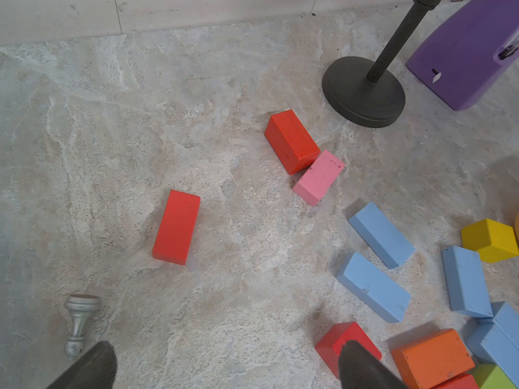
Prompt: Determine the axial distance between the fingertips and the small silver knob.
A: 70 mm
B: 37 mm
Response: A: 70 mm

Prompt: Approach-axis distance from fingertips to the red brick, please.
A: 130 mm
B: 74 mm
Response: A: 130 mm

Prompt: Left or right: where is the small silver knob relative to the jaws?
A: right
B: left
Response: B: left

